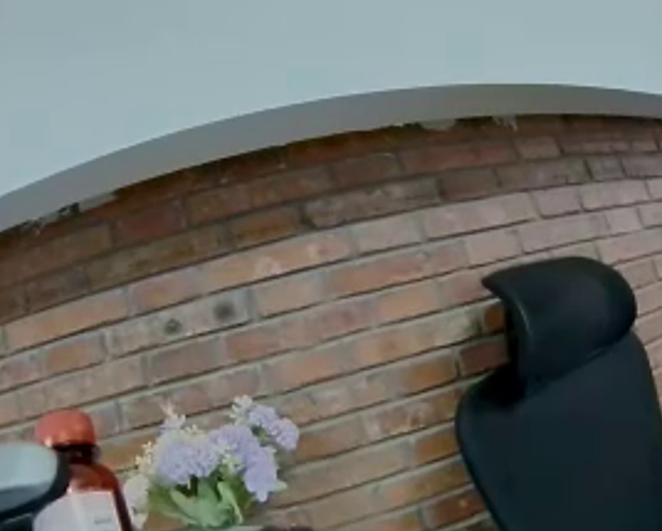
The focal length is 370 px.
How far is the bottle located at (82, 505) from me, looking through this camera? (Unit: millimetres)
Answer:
approximately 116 millimetres
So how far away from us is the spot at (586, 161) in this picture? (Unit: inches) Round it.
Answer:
approximately 29 inches
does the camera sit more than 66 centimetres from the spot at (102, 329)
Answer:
no
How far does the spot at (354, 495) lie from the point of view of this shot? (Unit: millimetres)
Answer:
approximately 517 millimetres
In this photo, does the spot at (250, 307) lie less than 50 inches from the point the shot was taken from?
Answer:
yes
